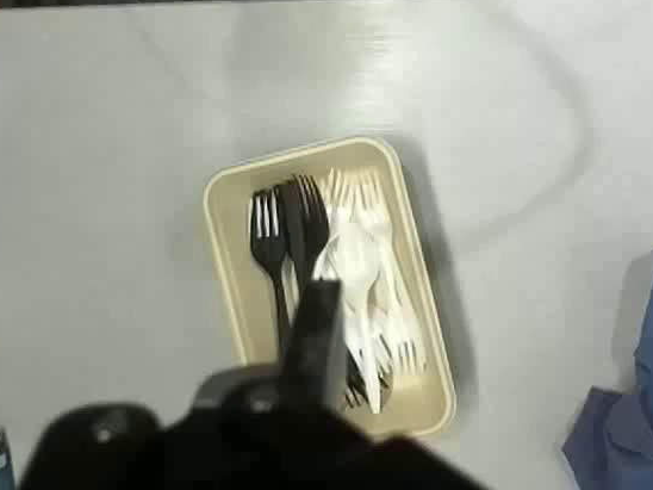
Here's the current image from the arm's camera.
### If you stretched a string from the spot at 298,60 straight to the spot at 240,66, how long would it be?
5 centimeters.

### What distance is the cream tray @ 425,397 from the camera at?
66 centimeters.

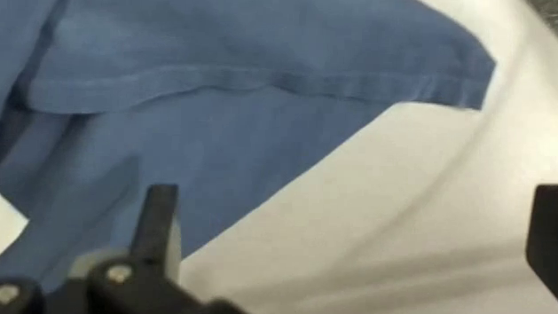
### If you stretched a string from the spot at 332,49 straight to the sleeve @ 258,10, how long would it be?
4 centimeters.

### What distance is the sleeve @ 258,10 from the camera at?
30 centimeters.

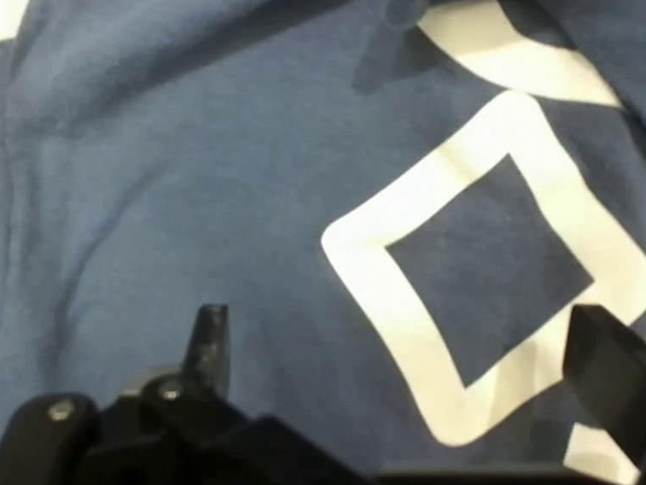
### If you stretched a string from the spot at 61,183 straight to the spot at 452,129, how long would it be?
12 centimeters.

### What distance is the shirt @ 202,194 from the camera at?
18 centimeters.

